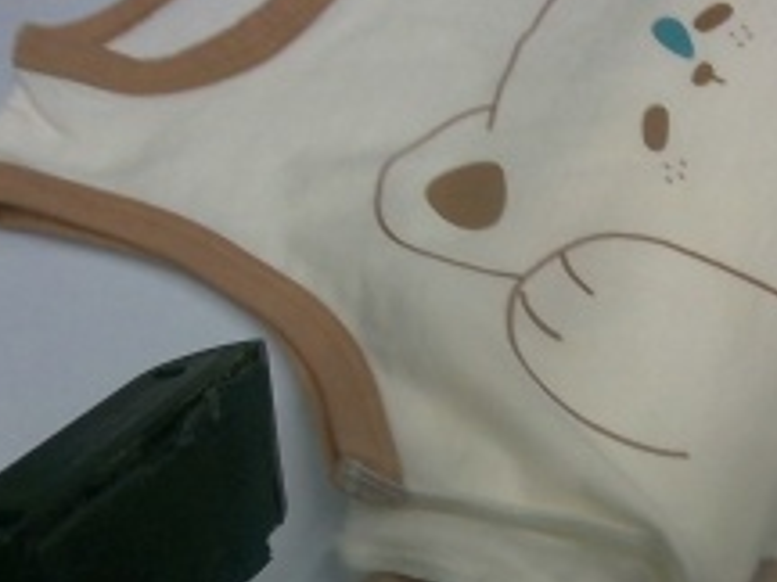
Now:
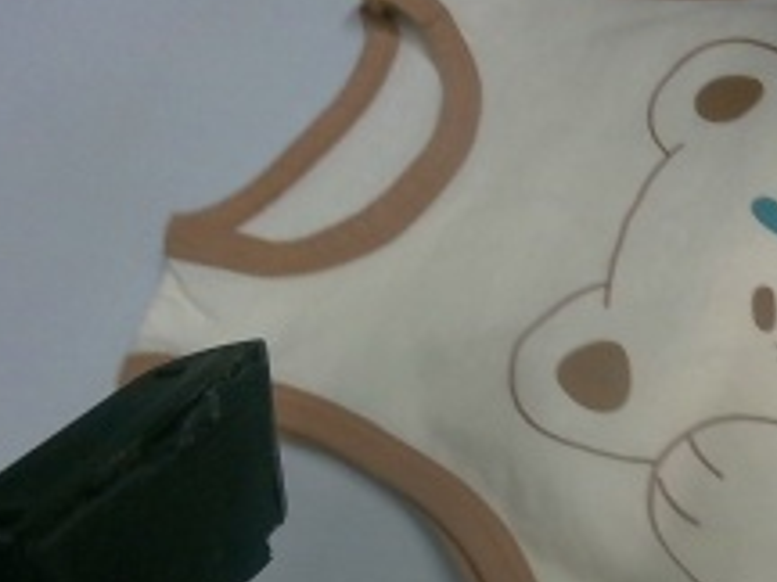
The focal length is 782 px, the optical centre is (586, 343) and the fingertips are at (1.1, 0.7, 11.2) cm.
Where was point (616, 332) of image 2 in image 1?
[496, 153]
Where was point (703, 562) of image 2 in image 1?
[561, 376]
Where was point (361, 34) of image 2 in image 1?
out of view
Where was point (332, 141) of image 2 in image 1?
out of view
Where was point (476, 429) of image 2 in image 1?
[335, 244]
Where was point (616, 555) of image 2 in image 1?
[468, 365]
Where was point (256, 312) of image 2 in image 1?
[113, 128]
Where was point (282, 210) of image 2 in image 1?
[151, 28]
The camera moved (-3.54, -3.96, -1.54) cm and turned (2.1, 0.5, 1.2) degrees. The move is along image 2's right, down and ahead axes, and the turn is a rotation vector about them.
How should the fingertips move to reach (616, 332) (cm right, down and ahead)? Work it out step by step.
Same point in image 1: (496, 153)
Lens distortion: small
With the camera's turn undone = (496, 153) rotated by (-2.1, -0.5, -1.2) degrees = (486, 185)
Disparity in y = 185 - 332 = -147 px
Pixels from centre = 185 - 343 = -158 px
Depth = (focal length · move down - pixels from centre · move ahead) / disparity = (782 · (-3.96) - (-158) · (-1.54)) / (-147) = (-3096.72 - 243.32) / (-147) = -3340.04 / (-147) = 22.7 cm
Right of the camera = (x - centre x) · depth / focal length = (616 - 586) · 22.7 / 782 = 0.9 cm
Down from the camera = (y - centre y) · depth / focal length = (332 - 343) · 22.7 / 782 = -0.3 cm
From the fingertips = (right, down, depth) - fingertips = (0.9, -0.3, 22.7) - (1.1, 0.7, 11.2) = (-0.2, -1.0, 11.5) cm
Between the fingers? no
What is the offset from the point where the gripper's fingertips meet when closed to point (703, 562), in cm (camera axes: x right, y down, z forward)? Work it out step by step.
Same point in image 1: (561, 376)
Lens distortion: small
With the camera's turn undone = (561, 376) rotated by (-2.1, -0.5, -1.2) degrees = (555, 405)
Disparity in y = 405 - 562 = -157 px
Pixels from centre = 405 - 343 = 62 px
Depth = (focal length · move down - pixels from centre · move ahead) / disparity = (782 · (-3.96) - 62 · (-1.54)) / (-157) = (-3096.72 - (-95.48)) / (-157) = -3001.24 / (-157) = 19.1 cm
Right of the camera = (x - centre x) · depth / focal length = (703 - 586) · 19.1 / 782 = 2.9 cm
Down from the camera = (y - centre y) · depth / focal length = (562 - 343) · 19.1 / 782 = 5.3 cm
From the fingertips = (right, down, depth) - fingertips = (2.9, 5.3, 19.1) - (1.1, 0.7, 11.2) = (1.8, 4.6, 7.9) cm
Between the fingers? no
